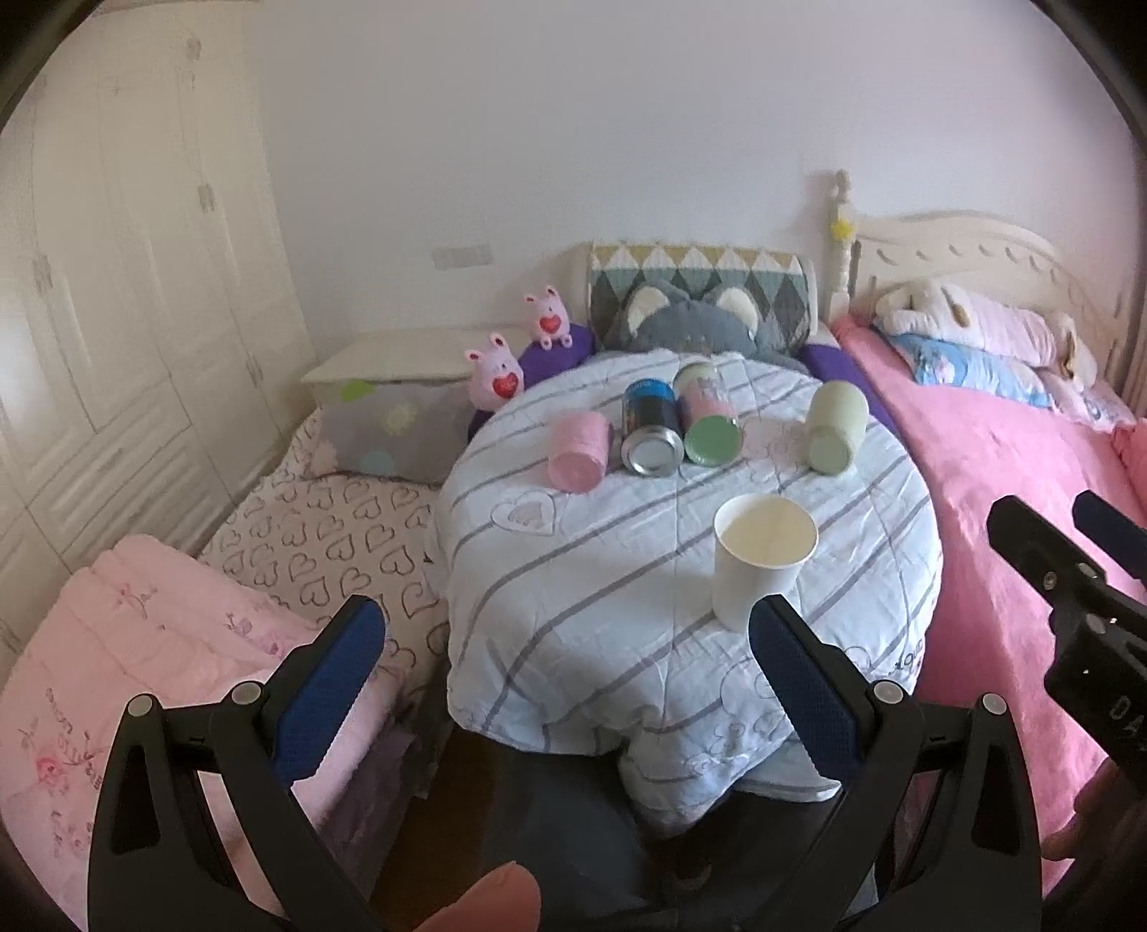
The pale green cup at (833, 426), as compared with the pink cup at (579, 459), is found further to the right in the image.
Moving the blue can at (651, 429) over to the pale green cup at (833, 426) requires a horizontal shift in the frame to the right.
The pink cup at (579, 459) reaches the green-lidded jar at (709, 424) after moving, by the camera's directions, 13.5 cm right, 3.7 cm up and 1.4 cm forward.
